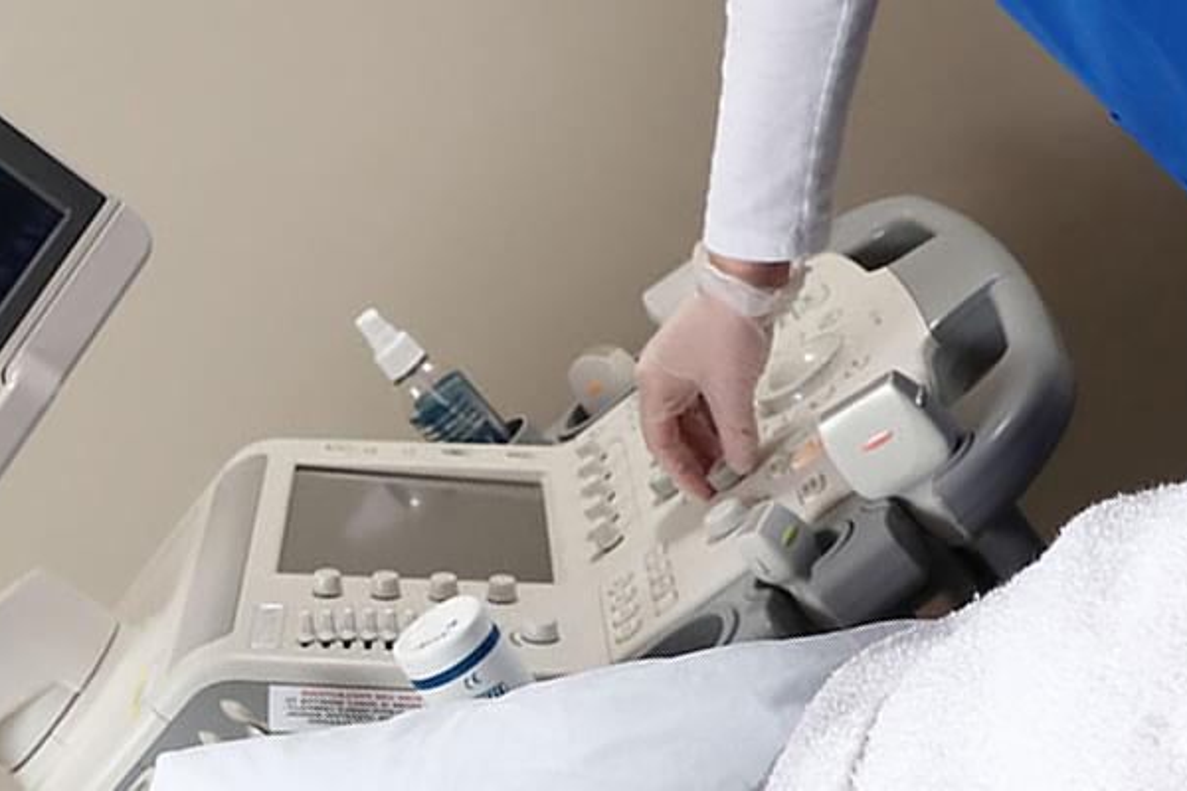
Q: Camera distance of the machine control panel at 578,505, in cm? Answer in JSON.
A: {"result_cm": 190.9}
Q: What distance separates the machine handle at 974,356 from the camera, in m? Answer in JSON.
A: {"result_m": 1.848}
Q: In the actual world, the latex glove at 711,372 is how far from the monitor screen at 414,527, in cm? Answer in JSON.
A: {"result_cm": 25.1}
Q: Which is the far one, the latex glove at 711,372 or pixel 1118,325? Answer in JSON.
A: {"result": "pixel 1118,325"}
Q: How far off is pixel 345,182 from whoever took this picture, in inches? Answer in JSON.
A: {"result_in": 87.0}
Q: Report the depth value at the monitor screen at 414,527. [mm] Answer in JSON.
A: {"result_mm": 1890}
